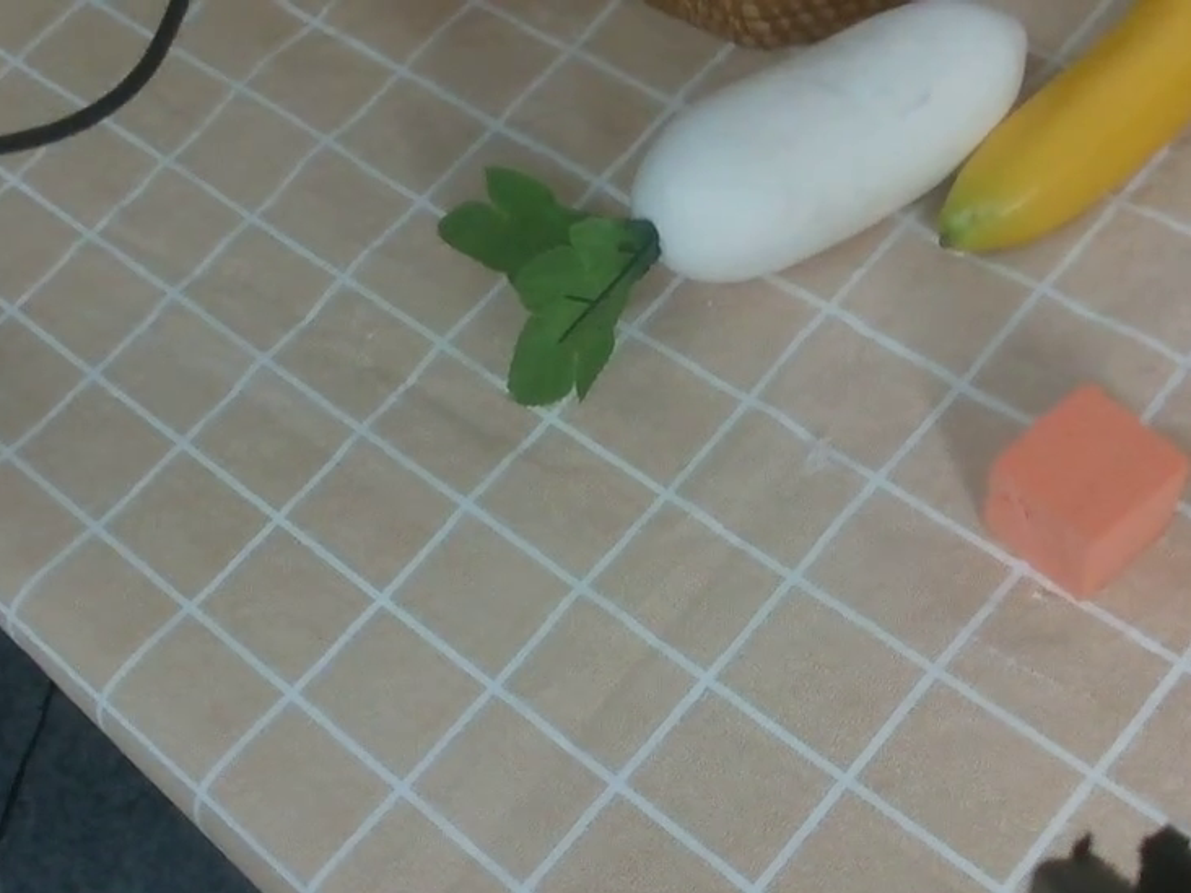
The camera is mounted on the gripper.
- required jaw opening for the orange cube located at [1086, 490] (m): 0.046
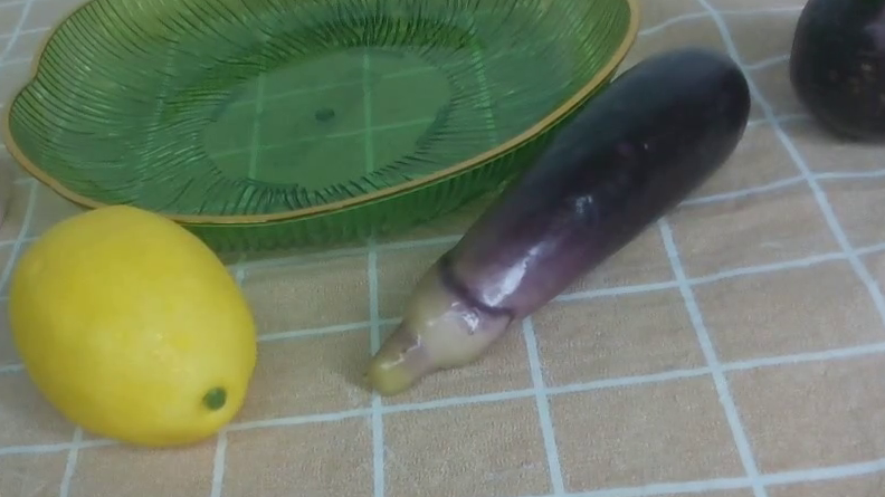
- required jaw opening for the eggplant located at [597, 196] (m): 0.036
